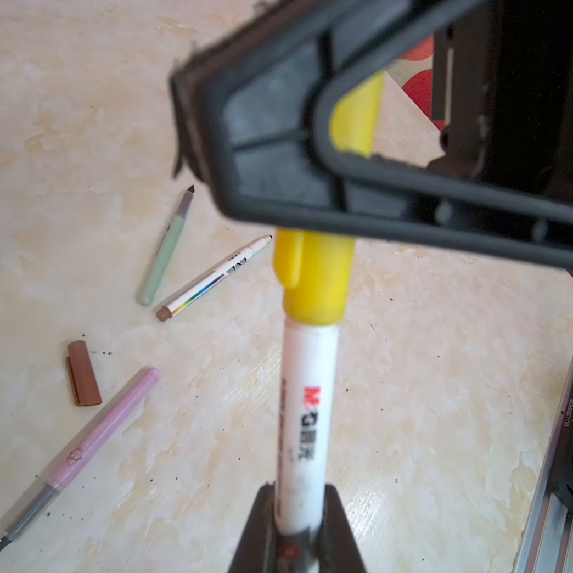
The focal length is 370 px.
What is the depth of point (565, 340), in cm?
50.0
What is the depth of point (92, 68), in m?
0.362
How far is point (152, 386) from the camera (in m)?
0.261
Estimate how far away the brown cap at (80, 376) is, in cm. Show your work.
Real size ≈ 4.2 cm
Edge pixels: (71, 342), (89, 406)
Size in the image = √((89 - 71)² + (406 - 342)²) = 66 px
Depth = focal length × real size / size in the image = 370 × 4.2 / 66 = 23.5 cm
